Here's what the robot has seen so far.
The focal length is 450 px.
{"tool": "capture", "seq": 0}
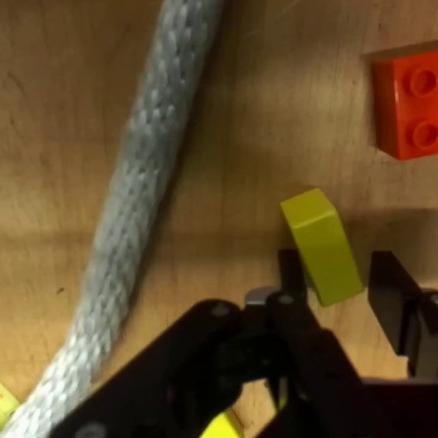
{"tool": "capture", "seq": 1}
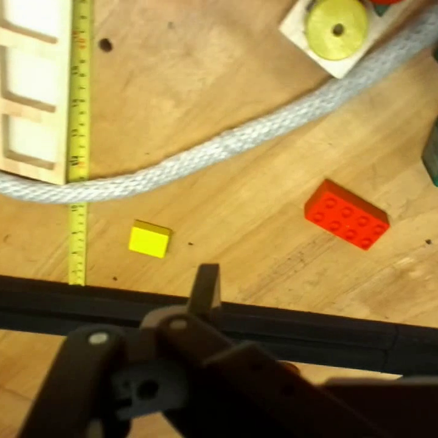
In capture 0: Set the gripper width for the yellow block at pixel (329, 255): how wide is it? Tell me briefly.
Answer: Roughly 0.7 in.
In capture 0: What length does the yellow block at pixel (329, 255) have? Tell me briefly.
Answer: Approximately 1.6 in.
